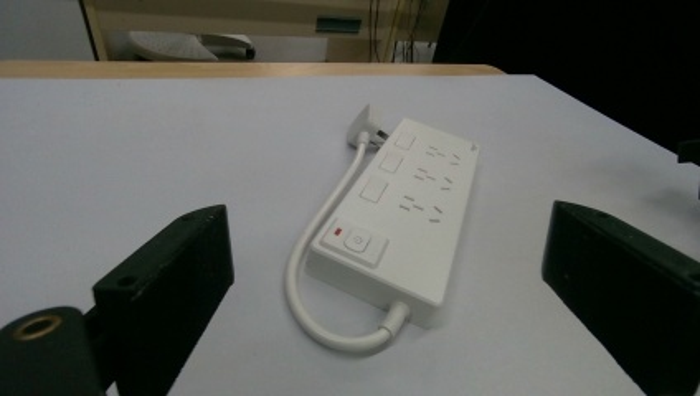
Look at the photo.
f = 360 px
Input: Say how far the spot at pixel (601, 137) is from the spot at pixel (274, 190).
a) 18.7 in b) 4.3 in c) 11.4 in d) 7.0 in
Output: a)
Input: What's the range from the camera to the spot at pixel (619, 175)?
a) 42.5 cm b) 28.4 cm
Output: a)
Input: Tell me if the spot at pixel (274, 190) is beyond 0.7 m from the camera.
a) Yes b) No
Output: b)
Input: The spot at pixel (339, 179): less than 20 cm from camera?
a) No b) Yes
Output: a)
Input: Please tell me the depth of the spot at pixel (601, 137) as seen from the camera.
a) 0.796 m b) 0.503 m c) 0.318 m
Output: b)
